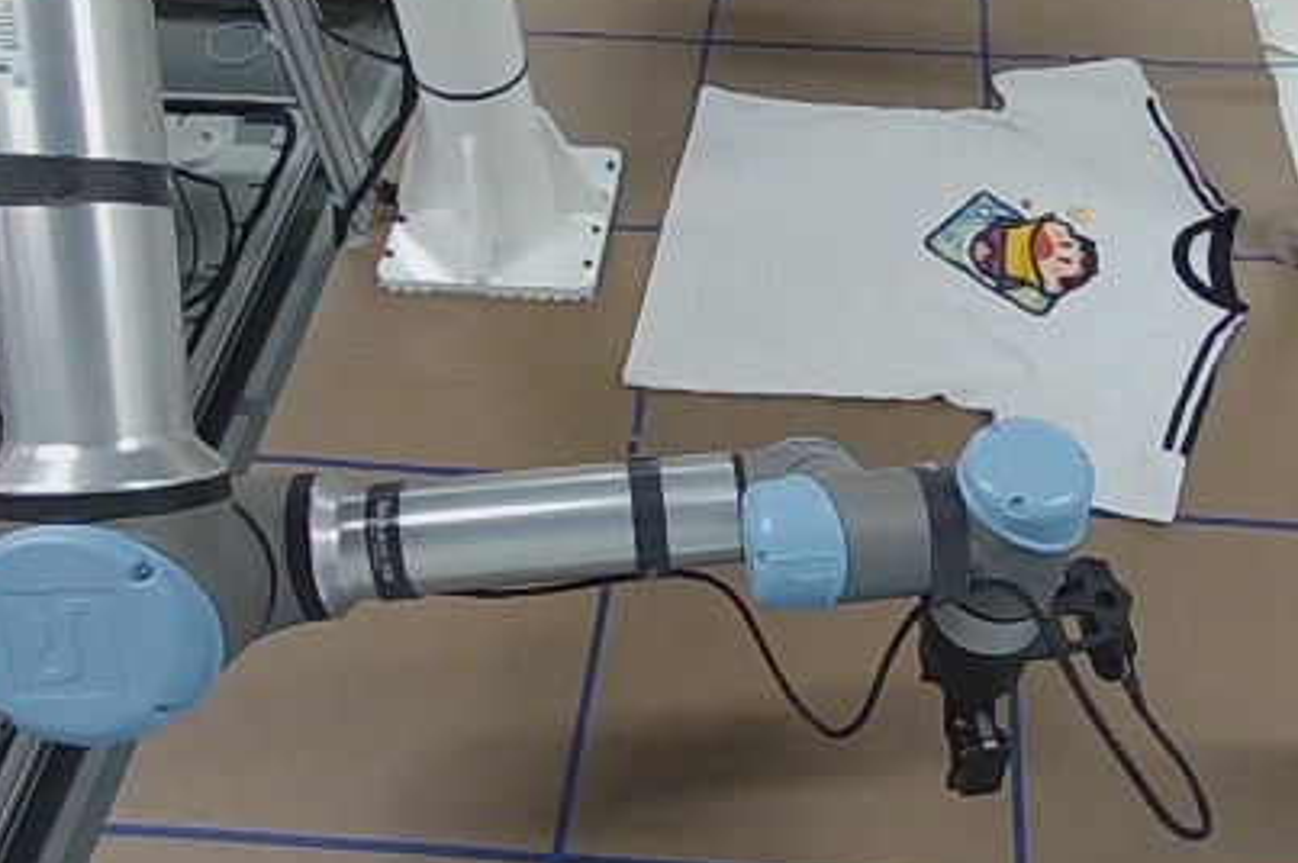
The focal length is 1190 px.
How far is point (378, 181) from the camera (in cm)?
141.9
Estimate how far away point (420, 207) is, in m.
1.466
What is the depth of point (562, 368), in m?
1.354
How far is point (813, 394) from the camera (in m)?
1.326
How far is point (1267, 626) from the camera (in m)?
1.161
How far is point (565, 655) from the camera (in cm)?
114.0
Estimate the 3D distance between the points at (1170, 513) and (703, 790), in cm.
56.0
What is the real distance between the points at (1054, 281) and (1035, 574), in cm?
82.8
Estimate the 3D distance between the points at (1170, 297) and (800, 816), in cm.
78.2
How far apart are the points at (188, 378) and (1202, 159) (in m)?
1.346
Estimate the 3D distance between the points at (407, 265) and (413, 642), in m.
0.520
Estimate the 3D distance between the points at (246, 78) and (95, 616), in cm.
92.5
